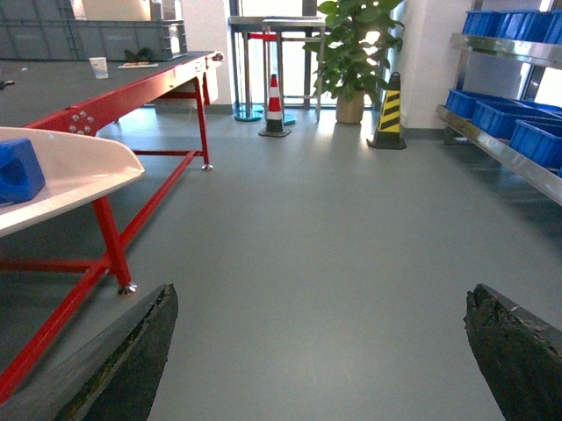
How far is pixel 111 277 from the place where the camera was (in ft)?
5.182

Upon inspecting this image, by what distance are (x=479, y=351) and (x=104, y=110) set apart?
1445mm

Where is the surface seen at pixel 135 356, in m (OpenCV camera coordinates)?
(-0.033, 0.030, 0.077)

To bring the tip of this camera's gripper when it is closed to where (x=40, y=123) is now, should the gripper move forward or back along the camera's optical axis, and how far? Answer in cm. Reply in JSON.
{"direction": "forward", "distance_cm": 87.9}

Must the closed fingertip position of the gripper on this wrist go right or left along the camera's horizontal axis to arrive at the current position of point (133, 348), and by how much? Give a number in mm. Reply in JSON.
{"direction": "left", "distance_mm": 42}

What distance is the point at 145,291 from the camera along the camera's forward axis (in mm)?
1496

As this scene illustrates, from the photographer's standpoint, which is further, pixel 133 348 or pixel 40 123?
pixel 40 123

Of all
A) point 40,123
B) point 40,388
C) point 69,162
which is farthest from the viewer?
point 40,123

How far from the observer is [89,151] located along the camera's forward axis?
333 mm

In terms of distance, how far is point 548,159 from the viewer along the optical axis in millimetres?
1771

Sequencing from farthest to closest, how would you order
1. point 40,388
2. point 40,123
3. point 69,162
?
point 40,123 → point 69,162 → point 40,388

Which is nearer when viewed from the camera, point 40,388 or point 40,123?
point 40,388

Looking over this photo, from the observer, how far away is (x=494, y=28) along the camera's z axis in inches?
88.16

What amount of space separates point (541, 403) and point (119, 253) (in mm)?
1502

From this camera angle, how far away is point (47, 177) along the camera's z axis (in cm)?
31.5

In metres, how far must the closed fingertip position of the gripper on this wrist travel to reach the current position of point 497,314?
0.045

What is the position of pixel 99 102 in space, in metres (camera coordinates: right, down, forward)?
(-0.663, -0.413, 1.244)

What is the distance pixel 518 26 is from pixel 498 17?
29.6 centimetres

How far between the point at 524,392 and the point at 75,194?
29.9 cm

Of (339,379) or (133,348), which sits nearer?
(133,348)

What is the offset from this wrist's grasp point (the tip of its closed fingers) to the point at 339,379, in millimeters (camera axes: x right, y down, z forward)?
(165, 509, 1054)

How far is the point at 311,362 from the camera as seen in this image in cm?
121.0

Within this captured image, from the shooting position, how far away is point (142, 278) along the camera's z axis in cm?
157.0

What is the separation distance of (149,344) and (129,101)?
1.580 meters

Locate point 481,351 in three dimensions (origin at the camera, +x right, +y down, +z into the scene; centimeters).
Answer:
(4.9, 3.4, 8.8)

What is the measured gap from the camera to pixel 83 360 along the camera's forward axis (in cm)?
7.0

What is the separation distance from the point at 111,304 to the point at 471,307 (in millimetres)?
1571
